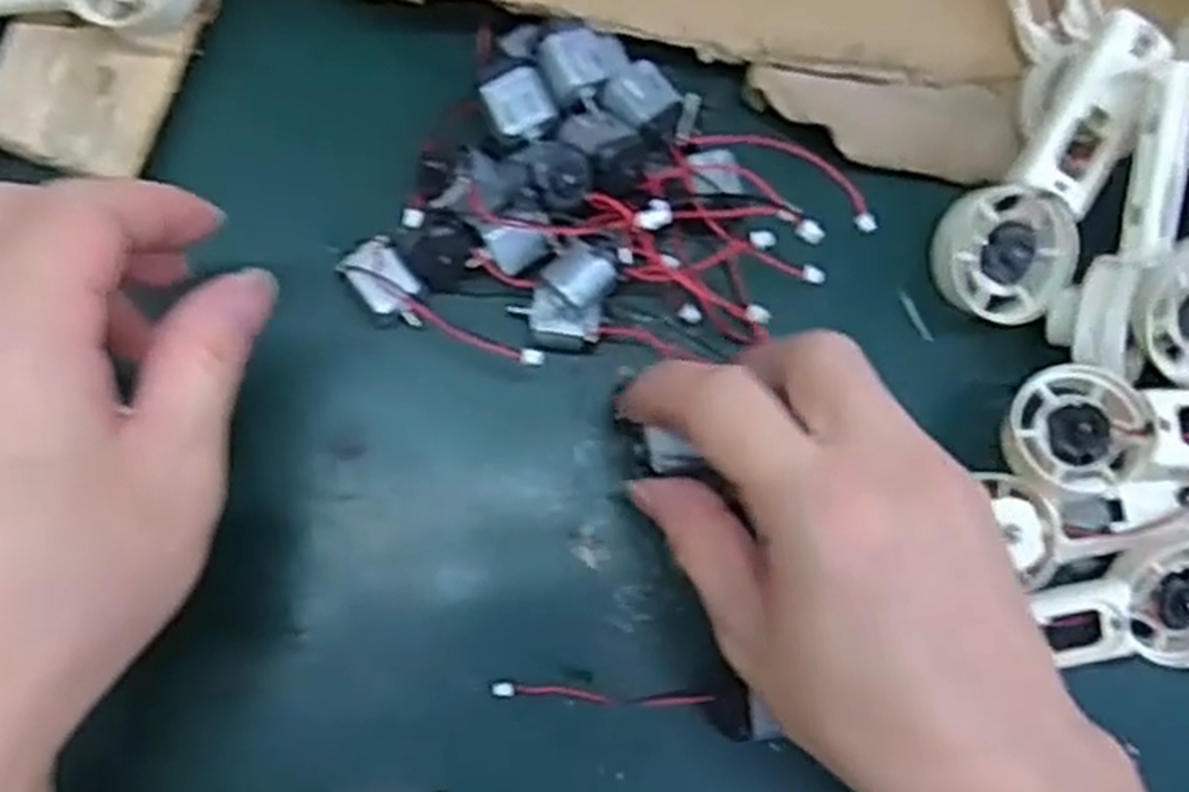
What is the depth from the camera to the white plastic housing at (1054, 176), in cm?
33.4
